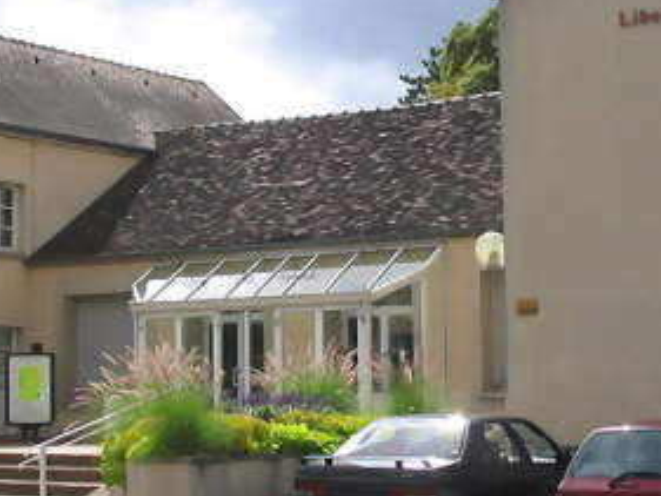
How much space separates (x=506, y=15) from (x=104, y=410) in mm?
7174

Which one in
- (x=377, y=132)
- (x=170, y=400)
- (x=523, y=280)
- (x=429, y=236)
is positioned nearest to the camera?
(x=170, y=400)

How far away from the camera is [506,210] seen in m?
19.5

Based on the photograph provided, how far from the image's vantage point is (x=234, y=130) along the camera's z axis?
3166cm

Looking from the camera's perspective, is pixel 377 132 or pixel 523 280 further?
pixel 377 132

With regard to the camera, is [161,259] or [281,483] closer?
[281,483]

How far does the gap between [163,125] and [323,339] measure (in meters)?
11.3

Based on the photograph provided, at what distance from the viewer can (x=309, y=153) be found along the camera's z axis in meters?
29.3

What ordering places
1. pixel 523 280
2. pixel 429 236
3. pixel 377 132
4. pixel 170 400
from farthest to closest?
pixel 377 132, pixel 429 236, pixel 523 280, pixel 170 400

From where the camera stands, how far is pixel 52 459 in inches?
810

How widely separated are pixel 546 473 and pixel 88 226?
1638 centimetres

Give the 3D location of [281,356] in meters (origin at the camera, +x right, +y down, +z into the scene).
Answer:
(-0.78, 1.71, 24.29)

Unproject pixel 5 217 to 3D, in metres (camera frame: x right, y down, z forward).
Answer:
(-6.21, -0.59, 29.41)

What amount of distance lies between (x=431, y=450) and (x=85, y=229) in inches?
662

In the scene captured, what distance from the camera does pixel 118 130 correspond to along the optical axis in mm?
32221

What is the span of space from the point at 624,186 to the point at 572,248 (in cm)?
99

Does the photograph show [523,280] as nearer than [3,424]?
Yes

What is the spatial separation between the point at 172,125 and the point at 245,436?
19.0m

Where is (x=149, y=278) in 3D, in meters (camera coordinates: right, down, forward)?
(-3.22, 0.54, 27.35)

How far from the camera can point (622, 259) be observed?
1867 centimetres

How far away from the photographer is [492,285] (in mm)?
23715

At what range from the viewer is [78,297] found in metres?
29.1

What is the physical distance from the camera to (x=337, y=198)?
26877 mm
